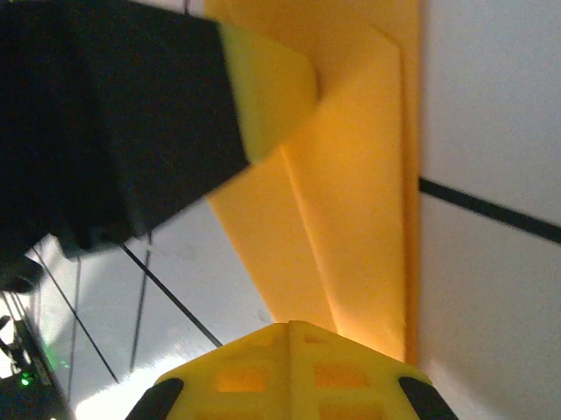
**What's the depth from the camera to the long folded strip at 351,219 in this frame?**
~4.3 inches

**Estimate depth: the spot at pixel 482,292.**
~3.4 inches

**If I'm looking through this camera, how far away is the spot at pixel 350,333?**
~4.5 inches

